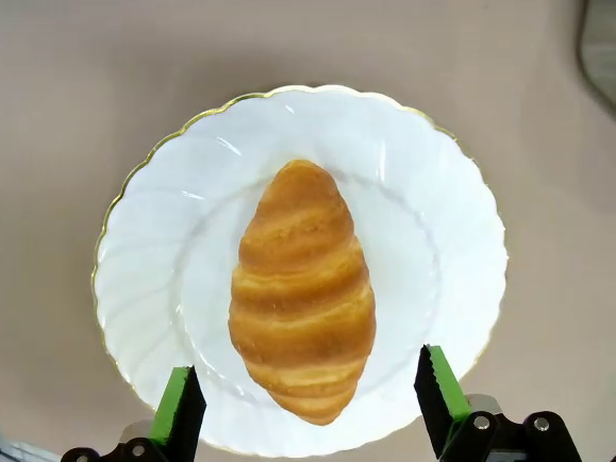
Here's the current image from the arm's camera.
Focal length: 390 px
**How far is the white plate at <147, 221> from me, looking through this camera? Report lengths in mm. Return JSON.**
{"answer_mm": 171}

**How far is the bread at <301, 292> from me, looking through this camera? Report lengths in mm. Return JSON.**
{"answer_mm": 158}

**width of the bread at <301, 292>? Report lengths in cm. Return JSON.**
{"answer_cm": 6.5}

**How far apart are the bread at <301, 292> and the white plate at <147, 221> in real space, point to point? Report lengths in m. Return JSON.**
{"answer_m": 0.077}

